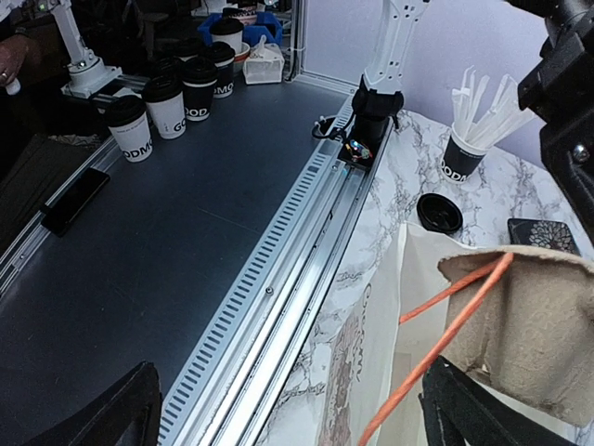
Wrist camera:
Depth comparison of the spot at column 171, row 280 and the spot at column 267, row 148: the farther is the spot at column 267, row 148.
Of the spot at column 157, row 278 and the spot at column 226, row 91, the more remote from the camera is the spot at column 226, row 91.
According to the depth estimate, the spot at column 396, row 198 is 561 millimetres from the camera.
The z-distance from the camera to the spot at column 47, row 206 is 519 millimetres.
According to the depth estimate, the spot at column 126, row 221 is 512 millimetres from the camera.
